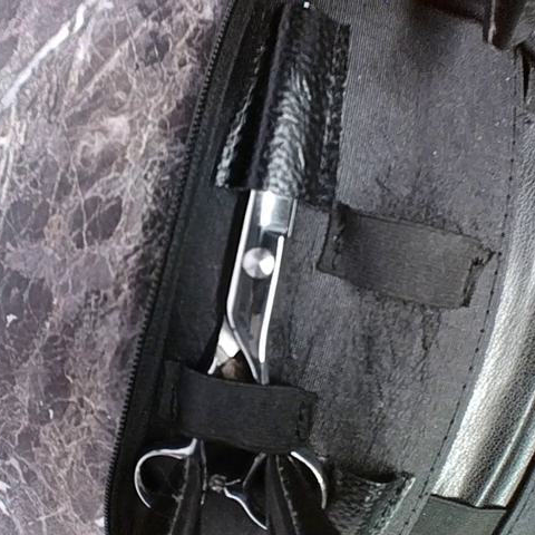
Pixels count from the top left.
To get my fingers lined up with the glossy leather sheath, which way and how far do I move sideways?

1.4 cm to the right

Quick one: gripper-relative move to the elastic strap, all three components?

0.0 cm to the right; 1.9 cm up; 0.6 cm forward

Self-check: in my camera frame, up or down to aim at the glossy leather sheath?

up

How far to go forward till I'm level with the glossy leather sheath?

3.6 cm

